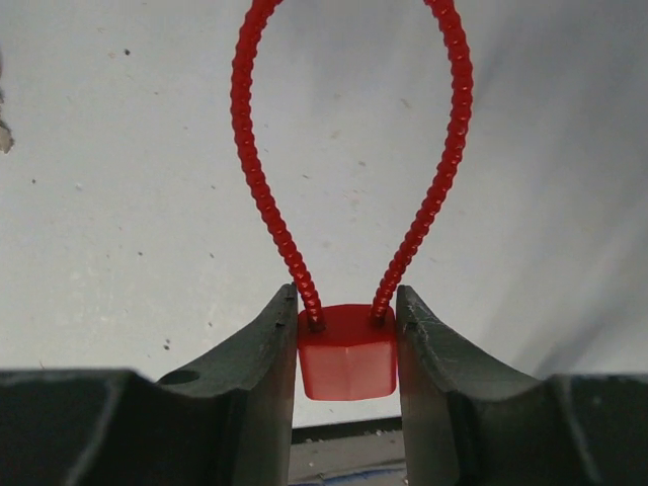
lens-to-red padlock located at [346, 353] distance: 14.2 centimeters.
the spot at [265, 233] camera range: 22.2 centimeters.
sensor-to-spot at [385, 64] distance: 19.4 centimeters.
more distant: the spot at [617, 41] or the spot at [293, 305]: The spot at [617, 41].
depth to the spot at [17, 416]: 3.4 centimeters.
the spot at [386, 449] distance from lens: 38.7 centimeters.
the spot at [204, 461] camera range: 5.8 centimeters.
